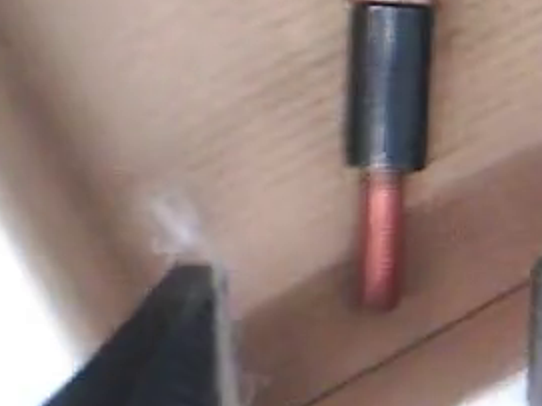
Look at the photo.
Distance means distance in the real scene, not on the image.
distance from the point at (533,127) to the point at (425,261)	37 millimetres
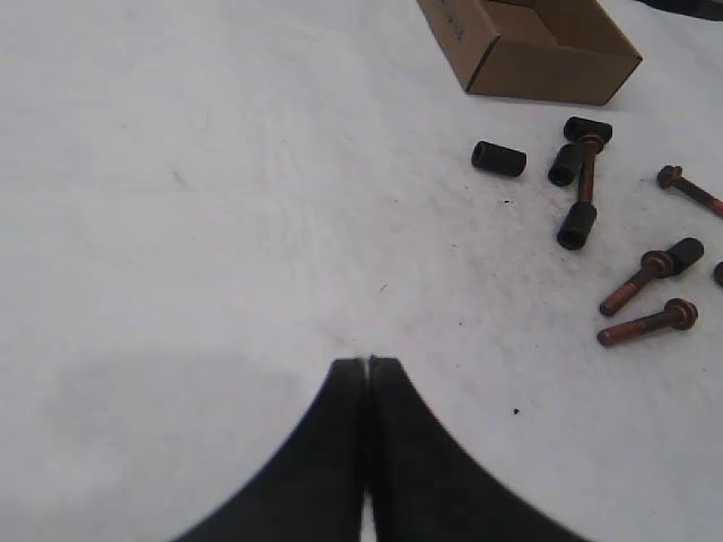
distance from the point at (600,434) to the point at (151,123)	294 millimetres
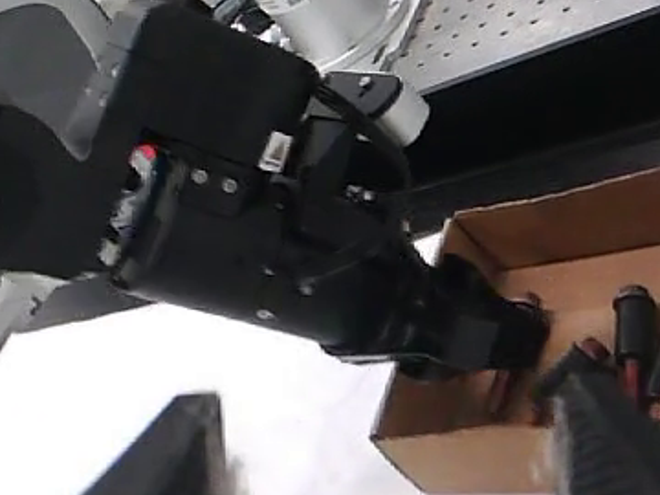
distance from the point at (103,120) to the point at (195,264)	65 millimetres
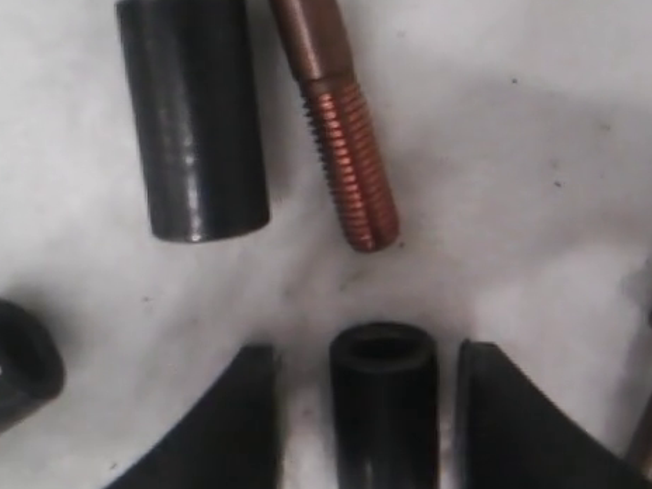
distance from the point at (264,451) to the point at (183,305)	30 millimetres
